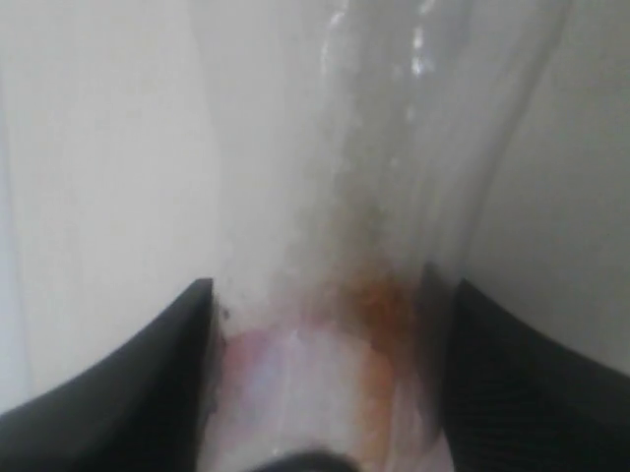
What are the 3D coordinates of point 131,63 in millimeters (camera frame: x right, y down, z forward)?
(-65, -54, 174)

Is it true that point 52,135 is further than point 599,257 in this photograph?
Yes

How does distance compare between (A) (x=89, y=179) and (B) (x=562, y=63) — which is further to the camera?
(A) (x=89, y=179)

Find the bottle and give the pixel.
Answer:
(365,197)

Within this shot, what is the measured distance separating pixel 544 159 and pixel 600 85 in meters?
0.018

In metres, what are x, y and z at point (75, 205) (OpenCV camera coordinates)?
(-0.106, -0.004, 0.217)

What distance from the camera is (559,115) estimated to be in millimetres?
101

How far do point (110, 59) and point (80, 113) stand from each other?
0.032 meters

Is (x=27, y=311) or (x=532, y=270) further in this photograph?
(x=27, y=311)

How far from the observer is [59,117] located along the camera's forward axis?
0.208 meters

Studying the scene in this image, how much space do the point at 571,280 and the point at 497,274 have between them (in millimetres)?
15

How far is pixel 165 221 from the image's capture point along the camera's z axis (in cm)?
18.3

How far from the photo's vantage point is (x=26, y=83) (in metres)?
0.217

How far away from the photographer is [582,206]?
102 millimetres

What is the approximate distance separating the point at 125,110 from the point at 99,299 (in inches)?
3.66

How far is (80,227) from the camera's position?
0.219 m

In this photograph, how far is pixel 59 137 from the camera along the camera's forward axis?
0.211 meters

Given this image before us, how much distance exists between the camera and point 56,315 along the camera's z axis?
25.3cm
